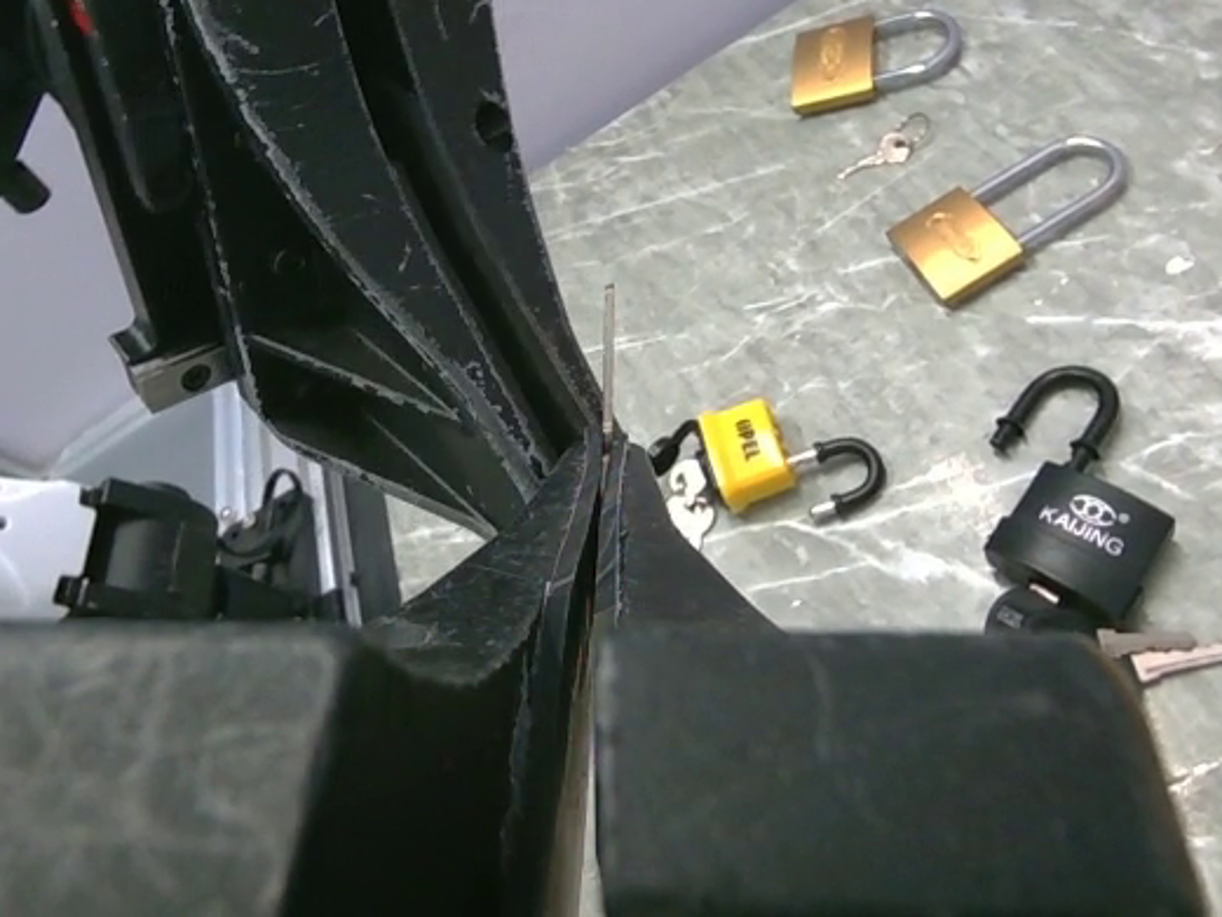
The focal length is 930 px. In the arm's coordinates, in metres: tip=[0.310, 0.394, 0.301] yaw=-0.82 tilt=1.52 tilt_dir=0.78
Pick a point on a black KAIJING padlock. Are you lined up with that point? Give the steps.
Black KAIJING padlock: at (1080, 535)
Where the gripper would land if it went straight down: (951, 790)
Offset right in the picture ≈ 0.069 m
Offset up in the picture ≈ 0.080 m
Picture right, in the arm's axes = (cos(yaw), sin(yaw)) = (cos(-0.82), sin(-0.82)) = (0.682, -0.731)
Picture up, in the arm's axes = (-sin(yaw), cos(yaw)) = (0.731, 0.682)
Move = offset right × picture right + offset up × picture up = 0.069 × (0.682, -0.731) + 0.080 × (0.731, 0.682) = (0.106, 0.004) m
Target = tip + move = (0.310, 0.394) + (0.106, 0.004) = (0.416, 0.398) m
Distance to move = √(0.106² + 0.004²) = 0.106 m
Lined up (within 0.02 m)? 0.106 ≥ 0.02, so no
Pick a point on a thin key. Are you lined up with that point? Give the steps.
Thin key: at (1152, 664)
Where the gripper would land if it went straight down: (951, 790)
Offset right in the picture ≈ 0.082 m
Offset up in the picture ≈ 0.035 m
Picture right, in the arm's axes = (cos(yaw), sin(yaw)) = (cos(-0.82), sin(-0.82)) = (0.682, -0.731)
Picture up, in the arm's axes = (-sin(yaw), cos(yaw)) = (0.731, 0.682)
Move = offset right × picture right + offset up × picture up = 0.082 × (0.682, -0.731) + 0.035 × (0.731, 0.682) = (0.082, -0.036) m
Target = tip + move = (0.310, 0.394) + (0.082, -0.036) = (0.392, 0.358) m
Distance to move = √(0.082² + (-0.036)²) = 0.090 m
Lined up (within 0.02 m)? 0.090 ≥ 0.02, so no
